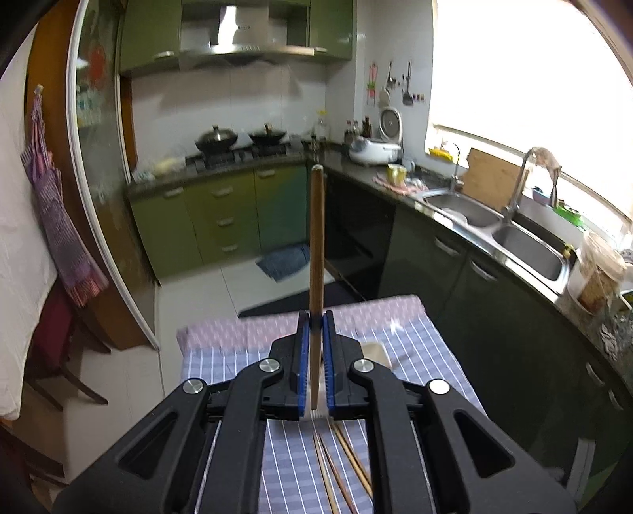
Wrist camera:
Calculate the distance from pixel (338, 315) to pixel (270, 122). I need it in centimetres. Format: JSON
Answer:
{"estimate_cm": 195.5}
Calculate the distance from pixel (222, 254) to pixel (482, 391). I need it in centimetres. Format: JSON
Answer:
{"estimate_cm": 189.0}
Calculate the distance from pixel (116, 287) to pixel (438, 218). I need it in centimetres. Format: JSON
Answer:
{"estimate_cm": 154.0}
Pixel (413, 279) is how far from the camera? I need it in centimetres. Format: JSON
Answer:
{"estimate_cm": 108.5}
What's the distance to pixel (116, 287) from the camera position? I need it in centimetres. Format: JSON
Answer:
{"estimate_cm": 93.1}
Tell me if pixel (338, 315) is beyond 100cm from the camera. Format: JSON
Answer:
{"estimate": false}
